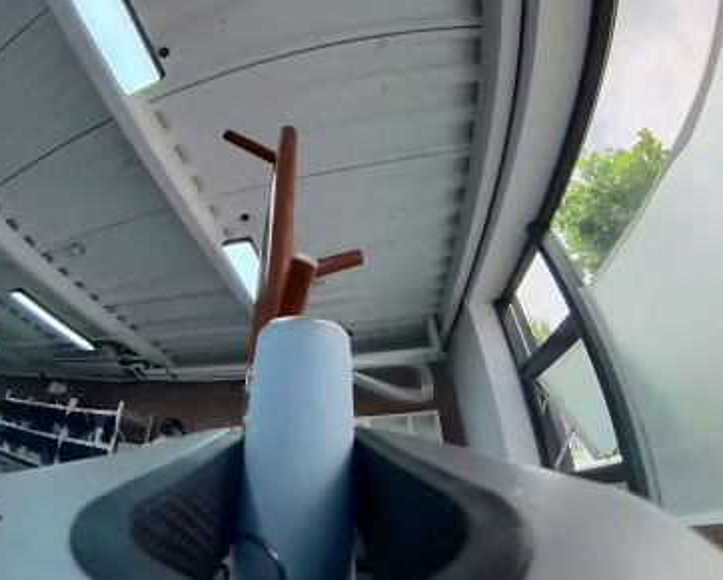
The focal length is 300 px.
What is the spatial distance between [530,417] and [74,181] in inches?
148.99

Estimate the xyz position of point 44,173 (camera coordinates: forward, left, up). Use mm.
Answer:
(1322, 2194, 836)

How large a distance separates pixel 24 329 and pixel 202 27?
17.222 ft

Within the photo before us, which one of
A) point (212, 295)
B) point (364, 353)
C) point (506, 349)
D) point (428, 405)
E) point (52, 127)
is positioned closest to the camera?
point (52, 127)

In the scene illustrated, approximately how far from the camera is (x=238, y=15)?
101.2cm

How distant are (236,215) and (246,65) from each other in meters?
1.039

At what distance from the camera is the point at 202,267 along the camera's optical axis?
7.854 feet

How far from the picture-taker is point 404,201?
2109mm

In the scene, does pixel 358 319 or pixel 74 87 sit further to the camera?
pixel 358 319

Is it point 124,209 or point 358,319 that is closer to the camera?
point 124,209

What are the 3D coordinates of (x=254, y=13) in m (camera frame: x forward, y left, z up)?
(1.024, 0.433, 1.285)

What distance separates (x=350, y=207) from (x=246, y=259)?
0.812m

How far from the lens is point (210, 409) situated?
11.410 feet

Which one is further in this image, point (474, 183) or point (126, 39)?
point (474, 183)

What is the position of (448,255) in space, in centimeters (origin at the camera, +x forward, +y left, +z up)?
(266.6, -76.8, 30.2)

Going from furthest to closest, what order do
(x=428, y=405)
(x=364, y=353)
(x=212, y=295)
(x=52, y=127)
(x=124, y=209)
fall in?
(x=364, y=353) > (x=428, y=405) > (x=212, y=295) > (x=124, y=209) > (x=52, y=127)

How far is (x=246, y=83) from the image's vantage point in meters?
1.288

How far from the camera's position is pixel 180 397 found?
3.569m

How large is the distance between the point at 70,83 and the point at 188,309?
2.395 meters

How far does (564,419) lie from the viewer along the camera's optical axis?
2.034m

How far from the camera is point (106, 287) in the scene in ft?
7.999

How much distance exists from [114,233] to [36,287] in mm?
1687

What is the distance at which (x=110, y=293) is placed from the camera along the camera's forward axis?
252.4 centimetres
